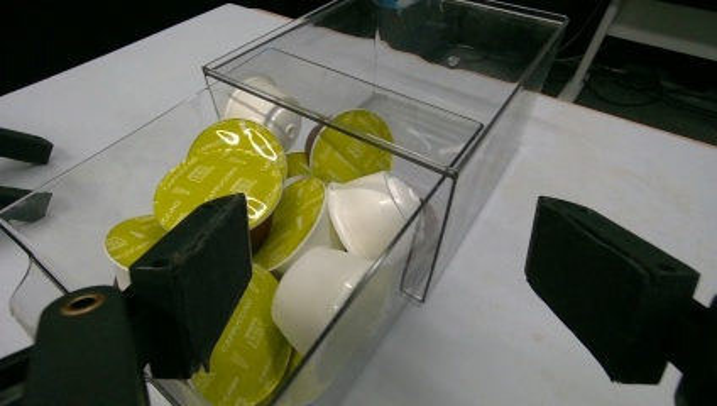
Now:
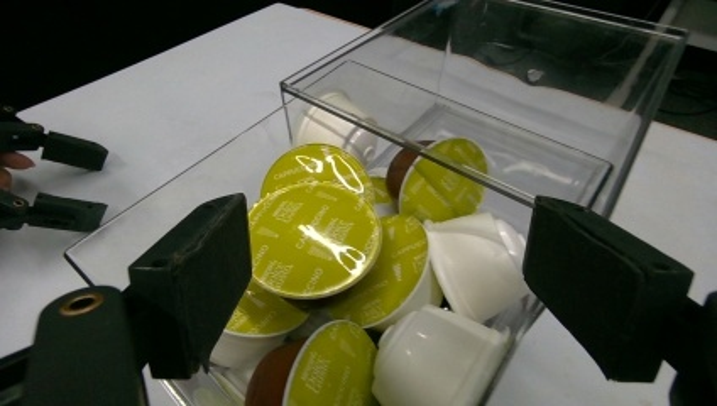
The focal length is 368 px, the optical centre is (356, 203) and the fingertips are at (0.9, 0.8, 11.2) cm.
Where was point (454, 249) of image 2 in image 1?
[349, 201]
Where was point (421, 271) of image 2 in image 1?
[316, 219]
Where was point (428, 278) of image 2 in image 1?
[327, 226]
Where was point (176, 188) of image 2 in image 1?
[102, 162]
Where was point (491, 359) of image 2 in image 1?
[357, 277]
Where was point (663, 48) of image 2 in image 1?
[548, 32]
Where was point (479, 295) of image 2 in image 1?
[370, 238]
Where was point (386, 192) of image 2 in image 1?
[305, 162]
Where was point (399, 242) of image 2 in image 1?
[304, 199]
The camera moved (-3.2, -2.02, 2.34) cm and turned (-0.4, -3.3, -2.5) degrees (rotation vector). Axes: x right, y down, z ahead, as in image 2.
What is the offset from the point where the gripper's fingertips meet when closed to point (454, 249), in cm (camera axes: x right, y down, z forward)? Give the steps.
Same point in image 1: (349, 201)
Lens distortion: small
Corrected for the turn = (349, 201) rotated by (0.4, 3.3, 2.5) degrees = (370, 199)
Parallax in x = 370 - 454 = -84 px
Pixels from centre = 370 - 356 = 14 px
Depth = (focal length * move right - pixels from centre * move ahead) / parallax = (368 * (-3.2) - 14 * 2.34) / (-84) = (-1177.6 - 32.76) / (-84) = -1210.36 / (-84) = 14.4 cm
Right of the camera = (x - centre x) * depth / focal length = (454 - 356) * 14.4 / 368 = 3.8 cm
Down from the camera = (y - centre y) * depth / focal length = (249 - 203) * 14.4 / 368 = 1.8 cm
Offset = (right, down, depth) - fingertips = (3.8, 1.8, 14.4) - (0.9, 0.8, 11.2) = (2.9, 1.0, 3.2) cm
Would closing now pinch that exact spot? no
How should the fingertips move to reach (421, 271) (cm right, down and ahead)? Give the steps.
Same point in image 1: (316, 219)
Lens distortion: small
Corrected for the turn = (316, 219) rotated by (0.4, 3.3, 2.5) degrees = (337, 215)
Parallax in x = 337 - 421 = -84 px
Pixels from centre = 337 - 356 = -19 px
Depth = (focal length * move right - pixels from centre * move ahead) / parallax = (368 * (-3.2) - (-19) * 2.34) / (-84) = (-1177.6 - (-44.46)) / (-84) = -1133.14 / (-84) = 13.5 cm
Right of the camera = (x - centre x) * depth / focal length = (421 - 356) * 13.5 / 368 = 2.4 cm
Down from the camera = (y - centre y) * depth / focal length = (271 - 203) * 13.5 / 368 = 2.5 cm
Offset = (right, down, depth) - fingertips = (2.4, 2.5, 13.5) - (0.9, 0.8, 11.2) = (1.5, 1.7, 2.3) cm
Would closing now pinch that exact spot? no
